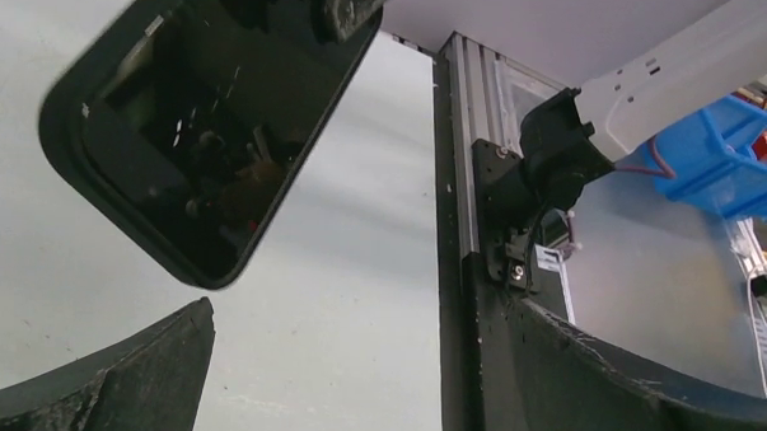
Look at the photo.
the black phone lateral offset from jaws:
left by 4.7 centimetres
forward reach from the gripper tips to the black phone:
3.3 centimetres
